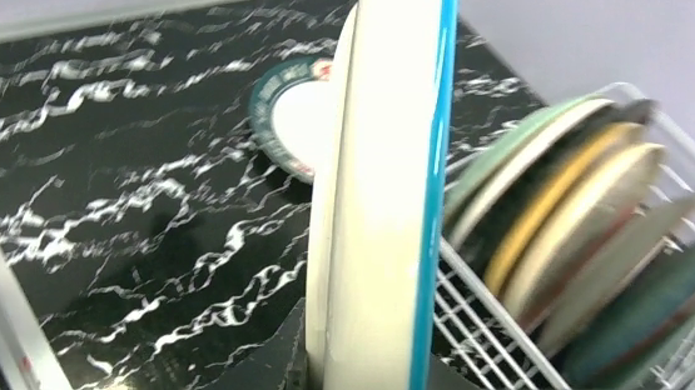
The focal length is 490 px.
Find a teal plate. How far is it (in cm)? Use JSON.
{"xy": [679, 280], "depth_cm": 32.6}
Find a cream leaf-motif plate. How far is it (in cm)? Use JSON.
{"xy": [610, 193], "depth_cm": 36.2}
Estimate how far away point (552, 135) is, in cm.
36.7
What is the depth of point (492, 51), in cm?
76.2
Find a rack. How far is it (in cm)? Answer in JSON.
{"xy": [478, 339], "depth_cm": 45.6}
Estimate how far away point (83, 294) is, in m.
0.402
